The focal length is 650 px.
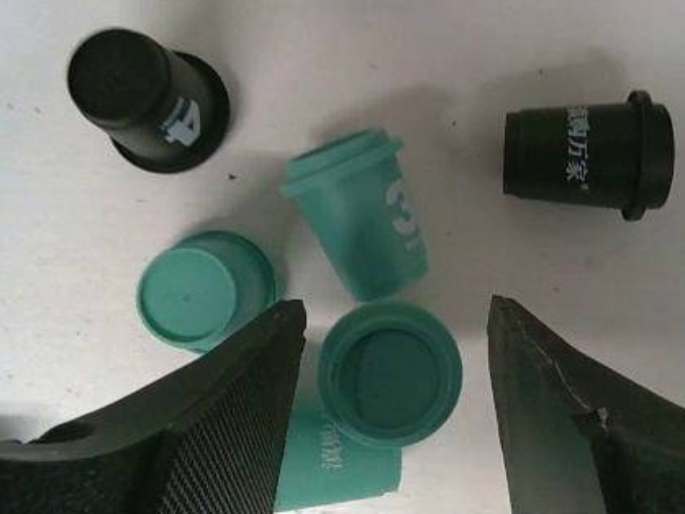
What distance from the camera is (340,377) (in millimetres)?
157

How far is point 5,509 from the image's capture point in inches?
1.91

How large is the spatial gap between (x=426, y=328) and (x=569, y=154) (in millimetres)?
61

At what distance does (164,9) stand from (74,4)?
27 millimetres

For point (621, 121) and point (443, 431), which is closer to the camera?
point (621, 121)

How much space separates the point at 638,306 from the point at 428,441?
0.08 metres

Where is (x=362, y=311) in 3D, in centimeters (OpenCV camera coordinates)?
(0.5, 1.3, 15.7)

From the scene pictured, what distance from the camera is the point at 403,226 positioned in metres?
0.17

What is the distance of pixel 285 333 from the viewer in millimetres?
138

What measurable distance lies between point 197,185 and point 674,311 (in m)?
0.15

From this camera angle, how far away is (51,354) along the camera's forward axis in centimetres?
20.3

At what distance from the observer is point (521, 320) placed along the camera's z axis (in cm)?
12.5

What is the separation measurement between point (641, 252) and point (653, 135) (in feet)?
0.15

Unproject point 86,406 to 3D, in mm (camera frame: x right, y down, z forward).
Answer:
(-77, 45, 202)

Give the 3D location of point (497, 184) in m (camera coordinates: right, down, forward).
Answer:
(0.048, -0.022, 0.195)

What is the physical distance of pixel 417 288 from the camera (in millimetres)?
197

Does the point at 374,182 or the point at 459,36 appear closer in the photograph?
the point at 374,182

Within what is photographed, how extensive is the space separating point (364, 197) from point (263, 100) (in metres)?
0.05

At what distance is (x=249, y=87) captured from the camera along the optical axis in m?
0.20

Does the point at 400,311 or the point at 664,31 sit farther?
the point at 664,31

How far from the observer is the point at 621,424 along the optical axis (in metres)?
0.07
